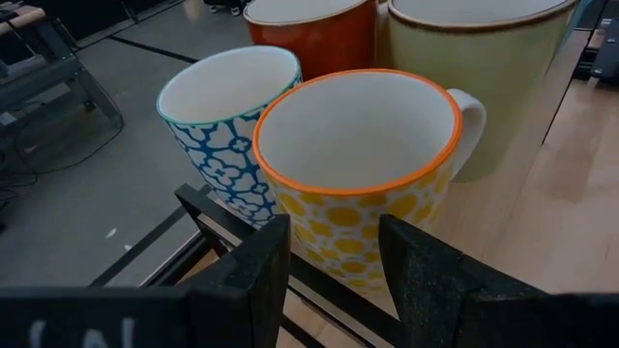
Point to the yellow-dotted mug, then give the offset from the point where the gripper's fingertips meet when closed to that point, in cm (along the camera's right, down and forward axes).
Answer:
[358,174], offset (1.5, -2.0, 5.7)

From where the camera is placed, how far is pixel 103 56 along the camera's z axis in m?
3.527

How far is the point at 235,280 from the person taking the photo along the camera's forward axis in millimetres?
62

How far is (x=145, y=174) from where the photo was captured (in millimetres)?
1913

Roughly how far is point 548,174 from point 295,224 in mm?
404

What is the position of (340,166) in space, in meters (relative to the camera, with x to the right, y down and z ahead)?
(0.015, -0.005, 0.164)

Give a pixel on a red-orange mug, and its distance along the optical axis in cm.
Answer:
[314,34], 18.7 cm

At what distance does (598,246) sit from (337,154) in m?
0.336

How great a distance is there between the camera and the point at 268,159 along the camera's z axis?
0.423 feet

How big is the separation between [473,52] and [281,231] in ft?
0.417

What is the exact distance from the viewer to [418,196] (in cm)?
11.0

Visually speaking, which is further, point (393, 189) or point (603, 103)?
point (603, 103)

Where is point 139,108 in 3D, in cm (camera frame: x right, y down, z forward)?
(-139.6, -55.4, 252.2)

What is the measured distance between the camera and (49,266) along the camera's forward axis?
5.033 ft

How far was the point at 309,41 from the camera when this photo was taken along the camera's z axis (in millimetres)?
190

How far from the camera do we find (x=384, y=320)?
0.142m

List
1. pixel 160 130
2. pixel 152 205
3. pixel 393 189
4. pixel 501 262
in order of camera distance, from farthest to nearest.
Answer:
pixel 160 130 > pixel 152 205 > pixel 501 262 > pixel 393 189

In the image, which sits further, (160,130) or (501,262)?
(160,130)

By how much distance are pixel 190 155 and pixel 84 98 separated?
10.089 ft

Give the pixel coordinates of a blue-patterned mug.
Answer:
[227, 116]
